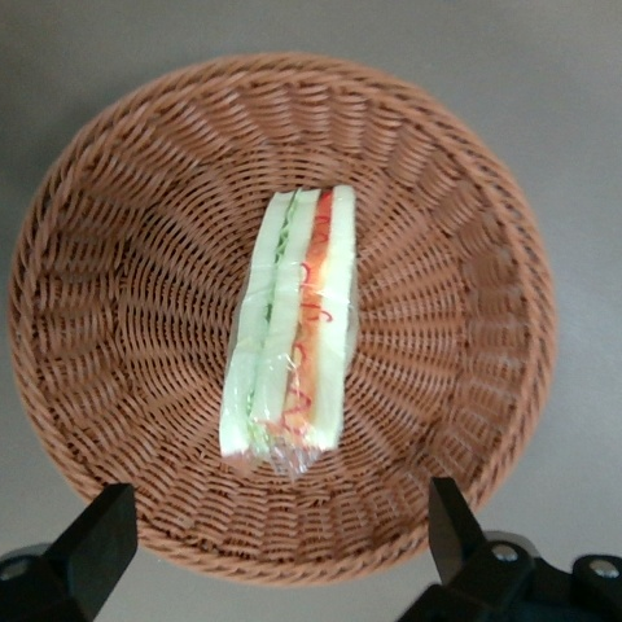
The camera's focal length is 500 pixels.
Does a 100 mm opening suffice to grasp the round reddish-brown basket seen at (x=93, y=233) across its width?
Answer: No.
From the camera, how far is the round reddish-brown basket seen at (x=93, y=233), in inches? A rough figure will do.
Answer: 11 in.
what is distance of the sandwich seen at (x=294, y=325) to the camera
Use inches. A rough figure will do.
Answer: 9 in.
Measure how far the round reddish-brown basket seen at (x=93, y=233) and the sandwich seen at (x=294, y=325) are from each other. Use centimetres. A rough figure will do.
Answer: 14 cm.
